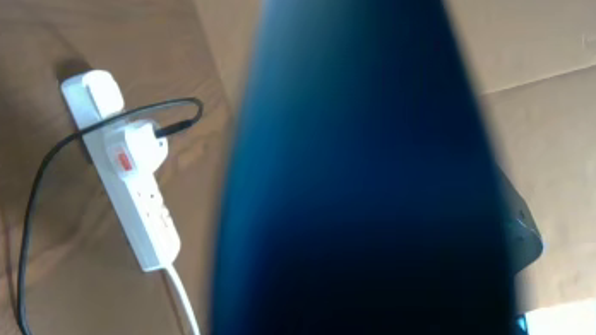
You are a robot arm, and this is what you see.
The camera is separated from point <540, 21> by 0.805 meters.
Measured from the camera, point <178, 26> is 0.857 meters away.
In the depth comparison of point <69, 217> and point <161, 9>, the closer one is point <69, 217>.
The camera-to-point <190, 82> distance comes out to 0.840 meters.
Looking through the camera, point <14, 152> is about 0.457 meters away.
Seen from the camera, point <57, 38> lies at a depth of 0.556 meters.
